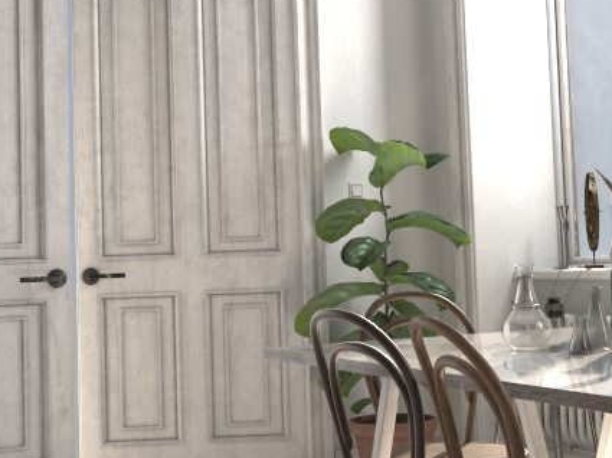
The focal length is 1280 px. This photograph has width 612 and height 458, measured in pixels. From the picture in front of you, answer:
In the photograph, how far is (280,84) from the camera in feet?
19.7

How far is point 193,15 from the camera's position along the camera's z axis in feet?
19.8

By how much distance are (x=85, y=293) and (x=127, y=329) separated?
256 millimetres

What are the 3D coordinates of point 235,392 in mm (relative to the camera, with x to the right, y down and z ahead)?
(-326, 756, 6010)

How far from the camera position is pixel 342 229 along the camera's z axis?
5978 mm

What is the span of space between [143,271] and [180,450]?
2.76ft

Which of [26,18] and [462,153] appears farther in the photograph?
[462,153]

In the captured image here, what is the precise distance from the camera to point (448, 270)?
20.2ft

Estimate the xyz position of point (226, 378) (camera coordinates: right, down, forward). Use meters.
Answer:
(-0.37, 0.69, 6.00)

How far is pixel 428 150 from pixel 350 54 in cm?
62

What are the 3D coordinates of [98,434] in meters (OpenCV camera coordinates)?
(-0.95, 0.94, 5.99)

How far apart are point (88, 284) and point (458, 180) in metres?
1.79

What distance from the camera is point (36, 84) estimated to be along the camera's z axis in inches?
219

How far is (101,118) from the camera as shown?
6035mm

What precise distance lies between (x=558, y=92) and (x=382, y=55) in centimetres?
87

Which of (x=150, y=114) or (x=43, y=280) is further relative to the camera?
(x=150, y=114)

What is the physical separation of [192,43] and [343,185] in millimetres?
980

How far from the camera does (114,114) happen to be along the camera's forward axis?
19.8ft

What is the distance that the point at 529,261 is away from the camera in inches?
238

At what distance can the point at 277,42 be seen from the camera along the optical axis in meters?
6.02

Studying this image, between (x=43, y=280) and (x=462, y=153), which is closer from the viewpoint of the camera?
(x=43, y=280)
